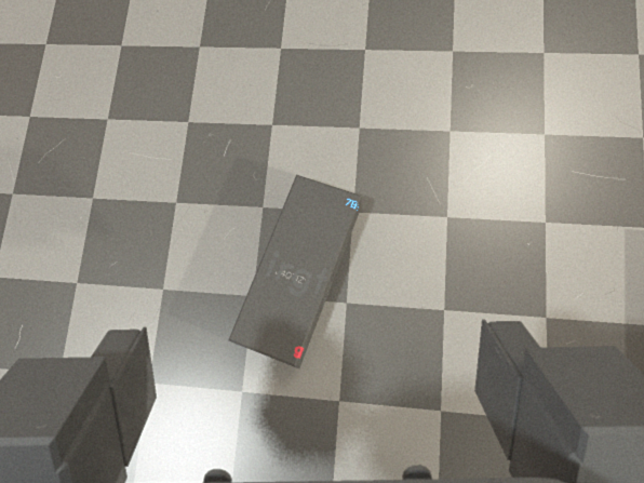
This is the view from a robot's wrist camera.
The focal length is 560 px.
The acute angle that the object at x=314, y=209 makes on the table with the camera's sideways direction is 69 deg.
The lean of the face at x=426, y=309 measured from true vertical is 90 deg.
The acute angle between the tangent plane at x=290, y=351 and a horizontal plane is 0 deg.
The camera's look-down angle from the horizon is 74 deg.
